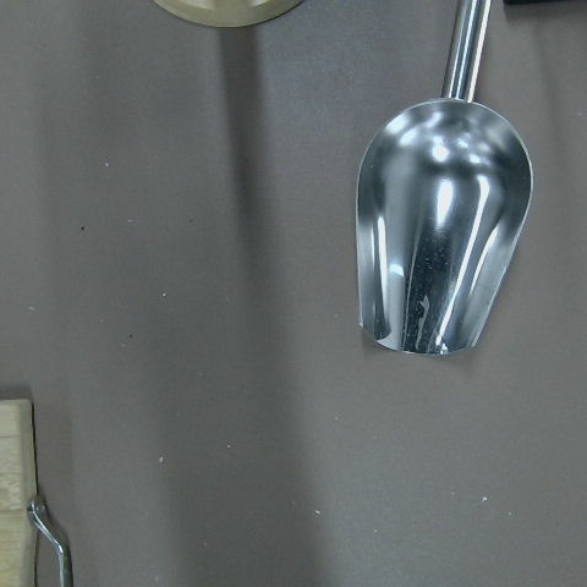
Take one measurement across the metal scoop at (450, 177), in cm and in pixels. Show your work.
Actual size ≈ 9.6 cm
Edges: (360, 177), (531, 177)
Size in pixels = 531 − 360 = 171 px
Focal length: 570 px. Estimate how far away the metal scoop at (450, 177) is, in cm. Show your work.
Depth = focal length × actual size ÷ size in pixels = 570 × 9.6 ÷ 171 = 32.0 cm
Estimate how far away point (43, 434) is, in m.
0.358
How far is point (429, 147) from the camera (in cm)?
32.2
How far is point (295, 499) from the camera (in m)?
0.352
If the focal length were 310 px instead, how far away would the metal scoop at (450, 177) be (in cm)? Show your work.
Depth = focal length × actual size ÷ size in pixels = 310 × 9.6 ÷ 171 = 17.4 cm
